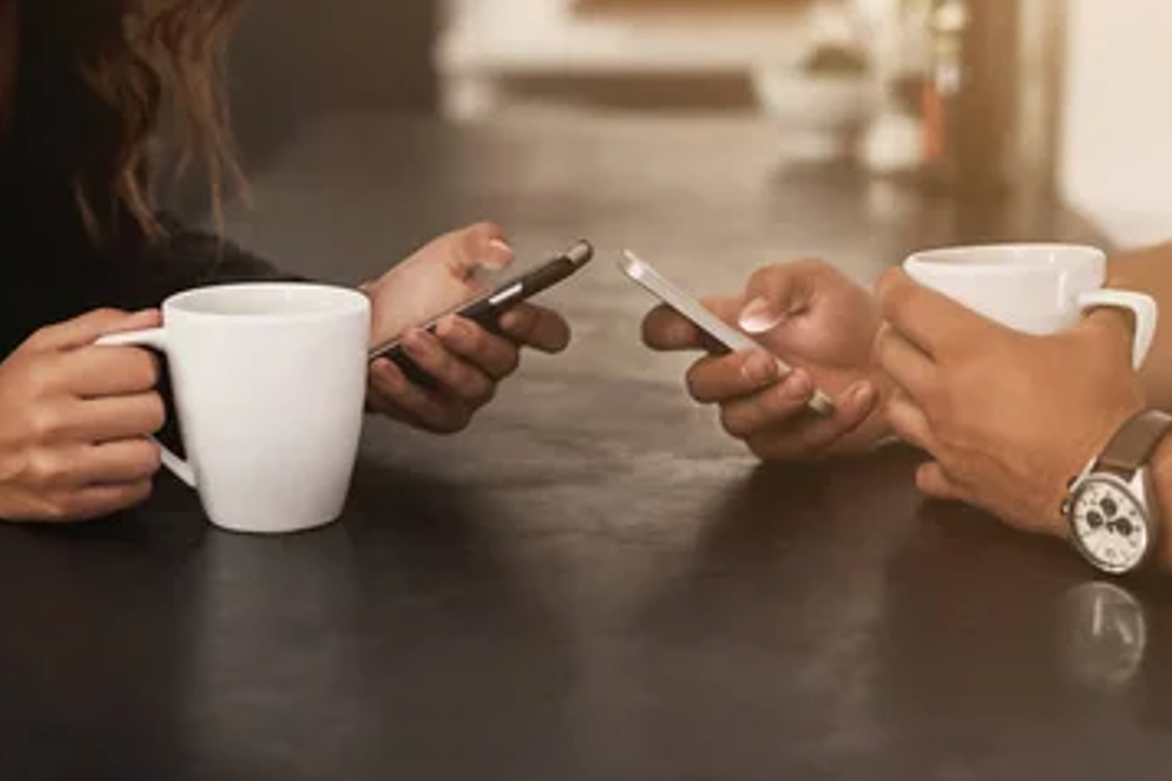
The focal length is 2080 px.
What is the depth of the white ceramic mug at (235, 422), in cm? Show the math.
Endpoints: (99, 341), (368, 339)
True size ≈ 11.9 cm
Size in pixels = √((368 − 99)² + (341 − 339)²) = 269 px
Depth = focal length × true size / size in pixels = 2080 × 11.9 / 269 = 92.0 cm
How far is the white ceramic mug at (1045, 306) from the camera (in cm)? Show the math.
Endpoints: (907, 257), (1155, 335)
True size ≈ 12.1 cm
Size in pixels = √((1155 − 907)² + (335 − 257)²) = 260 px
Depth = focal length × true size / size in pixels = 2080 × 12.1 / 260 = 96.8 cm
